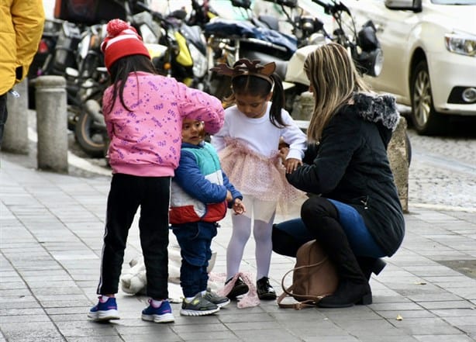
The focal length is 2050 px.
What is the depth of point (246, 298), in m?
11.033
